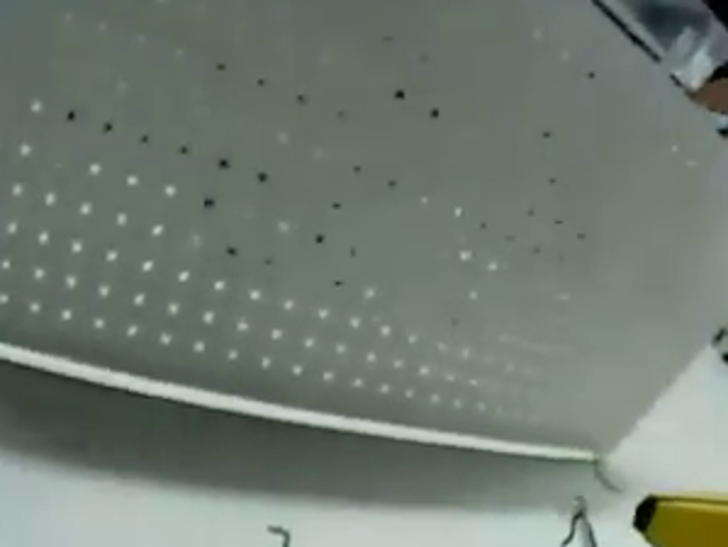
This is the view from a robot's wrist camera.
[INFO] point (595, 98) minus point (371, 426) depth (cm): -13
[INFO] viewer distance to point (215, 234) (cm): 32
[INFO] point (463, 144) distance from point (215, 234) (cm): 16
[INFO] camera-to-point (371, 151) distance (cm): 31
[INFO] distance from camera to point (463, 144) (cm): 32
